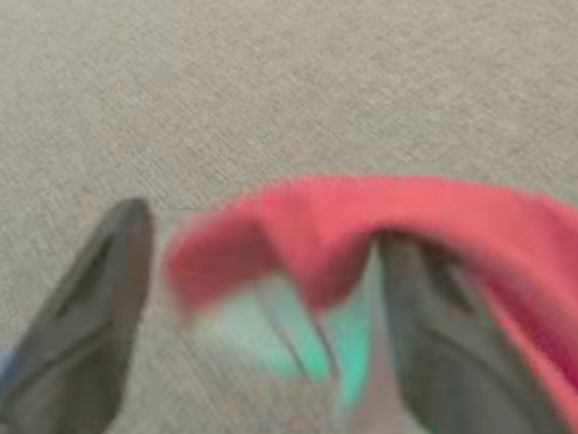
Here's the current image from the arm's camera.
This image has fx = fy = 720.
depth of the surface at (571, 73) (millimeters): 225
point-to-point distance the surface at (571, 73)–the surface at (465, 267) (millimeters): 153
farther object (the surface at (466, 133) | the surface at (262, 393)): surface at (466, 133)
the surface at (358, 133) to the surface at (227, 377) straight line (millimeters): 88
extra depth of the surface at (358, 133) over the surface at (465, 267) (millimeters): 129
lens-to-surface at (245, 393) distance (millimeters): 177
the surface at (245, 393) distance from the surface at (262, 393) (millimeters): 4
